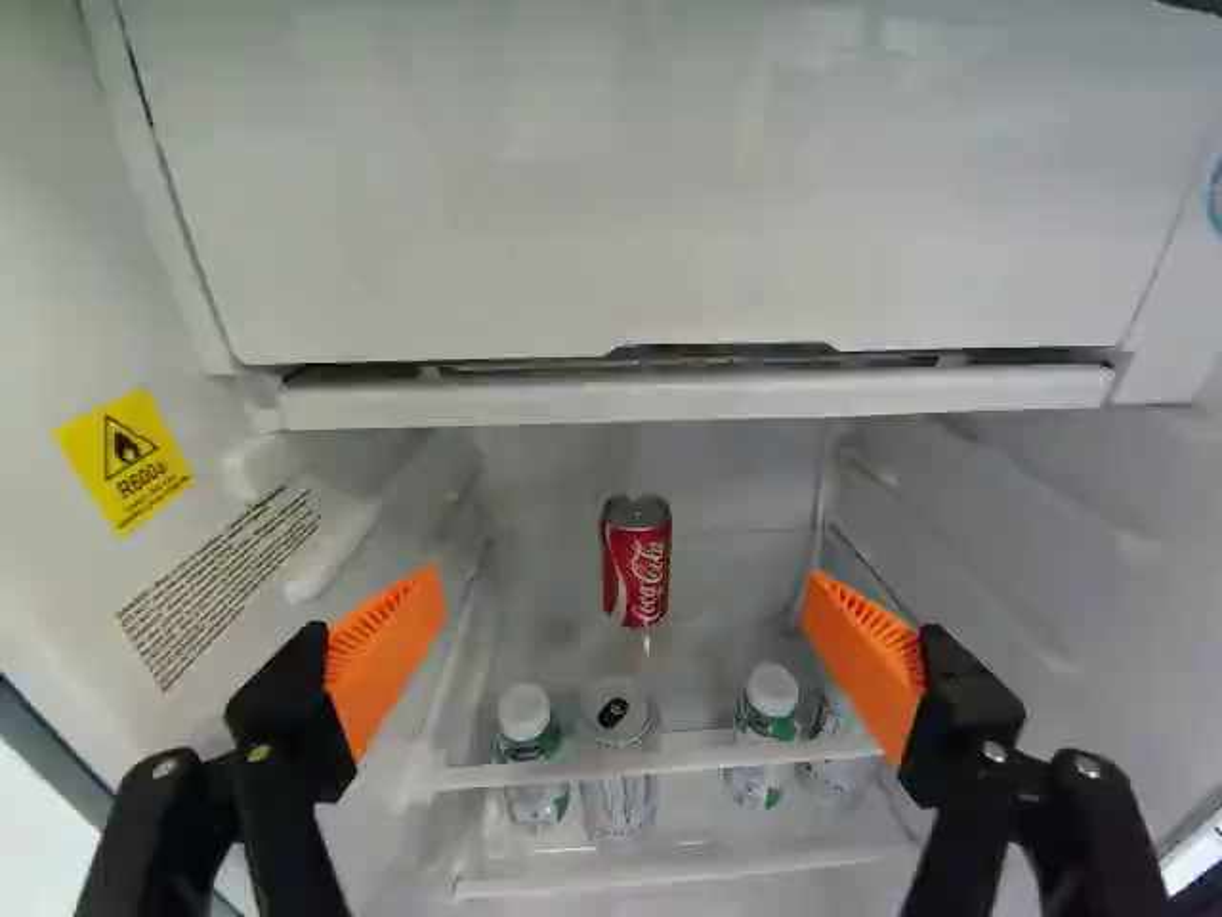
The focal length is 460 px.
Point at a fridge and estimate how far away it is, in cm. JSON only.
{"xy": [1020, 497], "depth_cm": 28.0}
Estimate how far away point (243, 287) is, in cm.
13.8
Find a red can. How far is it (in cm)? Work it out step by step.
Position in the image: (634, 530)
Opposite edges: (635, 501), (635, 627)
Size in the image = 627 − 501 = 126 px
Actual size ≈ 10.8 cm
Distance = focal length × actual size / size in the image = 460 × 10.8 / 126 = 39.4 cm
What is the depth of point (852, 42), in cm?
12.0
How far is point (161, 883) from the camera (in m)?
0.078
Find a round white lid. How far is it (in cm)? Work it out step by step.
Position in the image: (770, 686)
Opposite edges: (747, 690), (797, 690)
Size in the image = 797 − 747 = 50 px
Actual size ≈ 4.0 cm
Distance = focal length × actual size / size in the image = 460 × 4.0 / 50 = 36.8 cm
